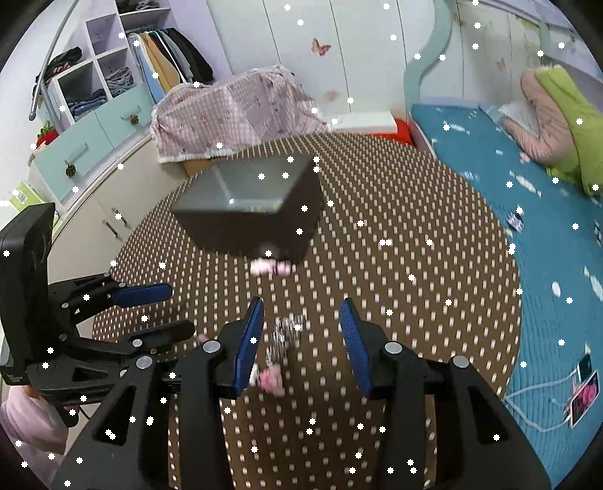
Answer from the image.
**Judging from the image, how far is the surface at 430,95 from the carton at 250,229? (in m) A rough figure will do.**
1.56 meters

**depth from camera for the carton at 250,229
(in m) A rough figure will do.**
0.20 meters

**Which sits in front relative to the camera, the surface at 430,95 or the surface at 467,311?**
the surface at 467,311

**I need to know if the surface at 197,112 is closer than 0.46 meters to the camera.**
no

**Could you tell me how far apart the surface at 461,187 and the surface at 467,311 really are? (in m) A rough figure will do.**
0.17 meters

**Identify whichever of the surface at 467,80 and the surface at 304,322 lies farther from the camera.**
the surface at 467,80

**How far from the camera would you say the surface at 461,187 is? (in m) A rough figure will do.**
0.24 meters

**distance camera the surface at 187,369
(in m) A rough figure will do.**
0.06 meters

